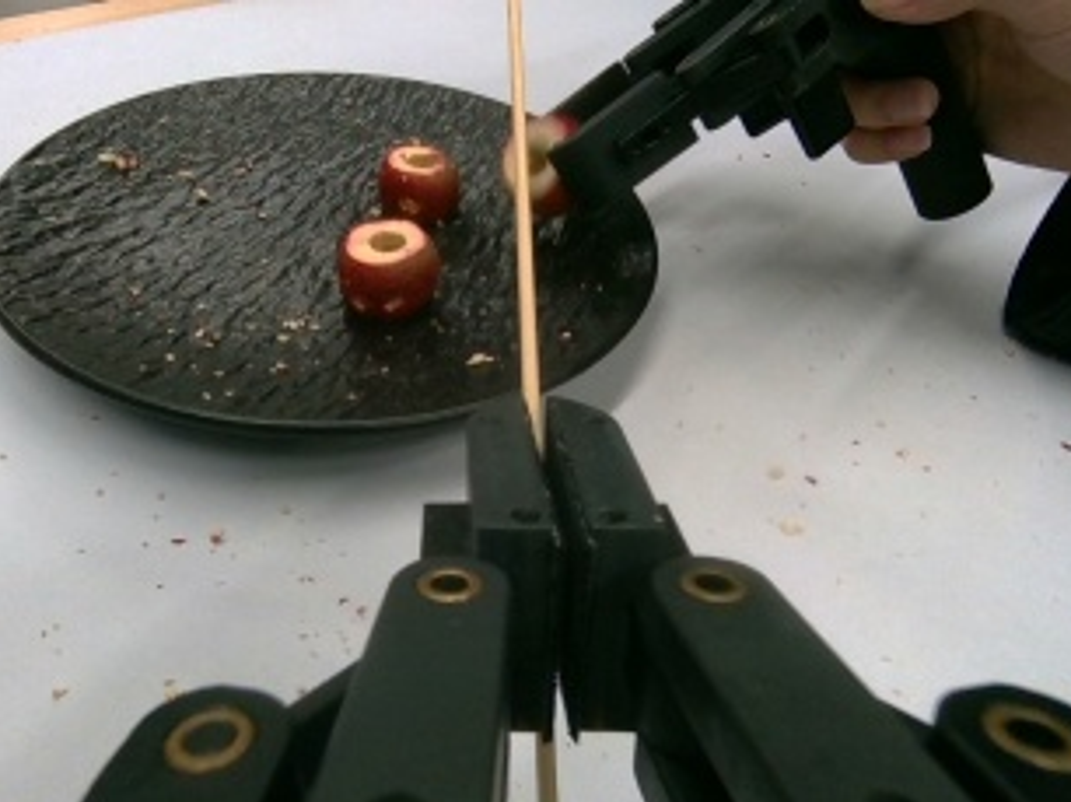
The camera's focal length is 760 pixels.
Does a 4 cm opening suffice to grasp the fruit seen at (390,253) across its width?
yep

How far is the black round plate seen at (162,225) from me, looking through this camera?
about 24.8 cm

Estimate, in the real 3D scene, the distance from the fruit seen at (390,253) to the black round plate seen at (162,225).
about 8.6 cm

